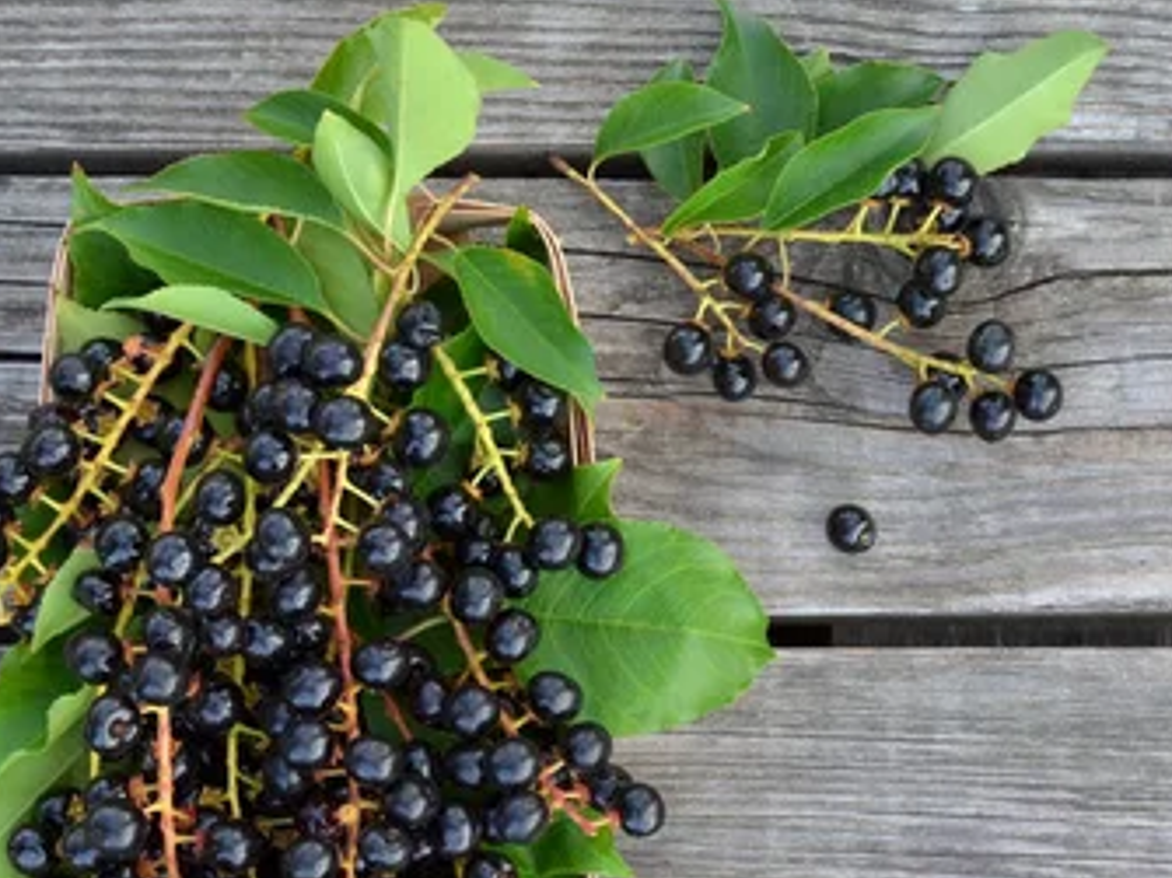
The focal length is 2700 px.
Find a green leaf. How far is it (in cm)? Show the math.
Pixel: (652, 631)
Edge pixels: (523, 662), (767, 617)
Span in the image = √((767 − 523)² + (662 − 617)²) = 248 px
Physical span ≈ 5.2 cm
Distance = focal length × physical span ÷ span in the image = 2700 × 5.2 ÷ 248 = 56.6 cm
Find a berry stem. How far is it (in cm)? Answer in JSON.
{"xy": [344, 701], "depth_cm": 52.9}
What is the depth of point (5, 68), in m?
0.657
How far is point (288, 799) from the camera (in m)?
0.539
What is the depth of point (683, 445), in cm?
65.7
